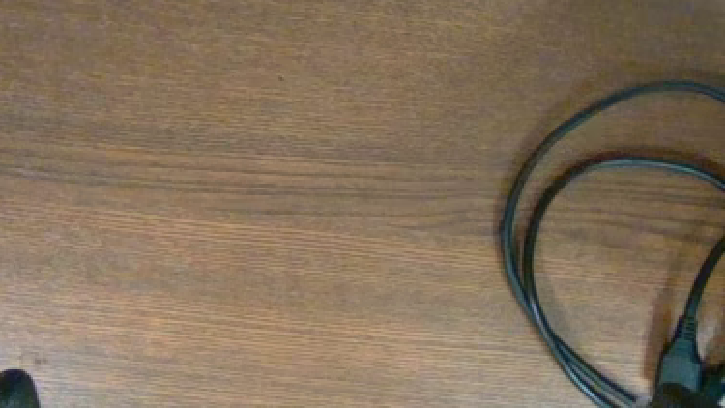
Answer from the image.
Prompt: I need to know if point (588, 0) is closer than 30 centimetres to the camera.
A: No
B: Yes
Response: A: No

Prompt: Find the real distance, not the image one, between point (377, 279) and point (209, 8).
A: 24.8 centimetres
B: 17.7 centimetres
Response: B: 17.7 centimetres

Prompt: If I'm looking through this camera, how far away is point (377, 279)?
A: 73.3 centimetres
B: 23.9 centimetres
C: 50.4 centimetres
D: 34.7 centimetres
Response: D: 34.7 centimetres

Prompt: Is point (300, 372) less than 10 centimetres away from where the picture was taken?
A: No
B: Yes
Response: A: No

